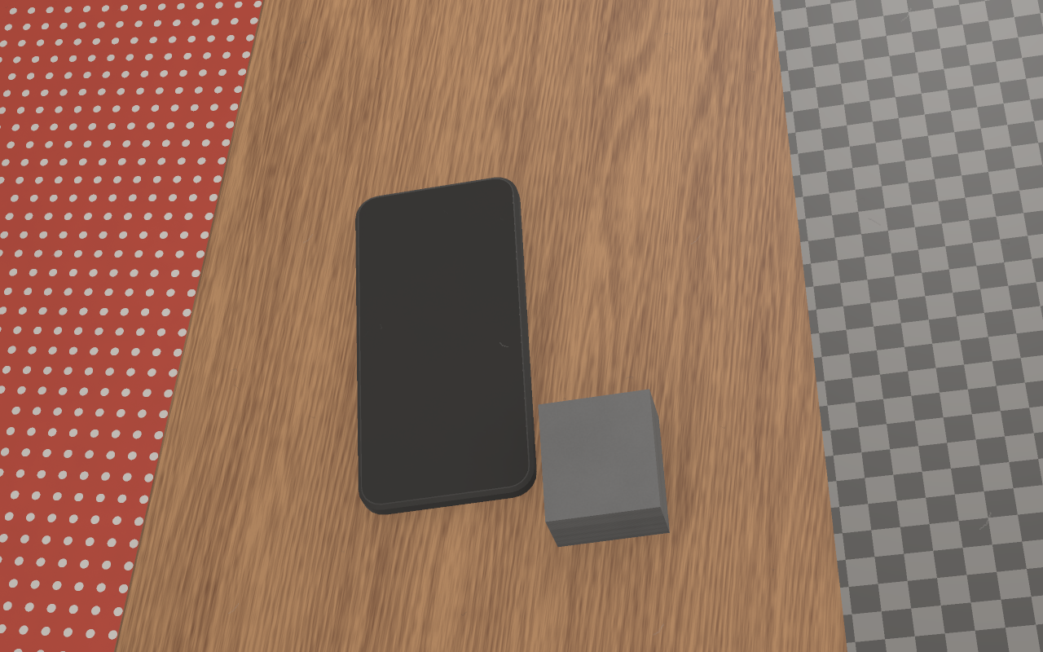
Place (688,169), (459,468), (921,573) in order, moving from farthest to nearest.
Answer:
(688,169) > (459,468) > (921,573)

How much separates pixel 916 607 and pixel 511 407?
176mm

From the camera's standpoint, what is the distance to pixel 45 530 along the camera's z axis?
1.52 meters

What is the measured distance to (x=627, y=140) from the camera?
2.740 ft

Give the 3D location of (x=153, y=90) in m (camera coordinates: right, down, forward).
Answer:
(-0.322, -0.206, 1.713)

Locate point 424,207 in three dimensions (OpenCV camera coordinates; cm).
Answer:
(-4.1, -5.0, 83.0)

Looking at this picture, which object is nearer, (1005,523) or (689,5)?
(1005,523)

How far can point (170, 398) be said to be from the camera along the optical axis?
5.108ft

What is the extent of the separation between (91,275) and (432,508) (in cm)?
92.8

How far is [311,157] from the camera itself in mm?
865

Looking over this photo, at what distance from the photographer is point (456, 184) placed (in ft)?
2.73

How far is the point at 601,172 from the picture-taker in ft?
2.72

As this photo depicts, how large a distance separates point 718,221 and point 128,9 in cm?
108.1

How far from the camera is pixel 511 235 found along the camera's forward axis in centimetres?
81.4

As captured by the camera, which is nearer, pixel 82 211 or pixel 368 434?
pixel 368 434

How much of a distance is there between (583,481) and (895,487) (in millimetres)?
117

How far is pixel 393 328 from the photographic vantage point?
804mm
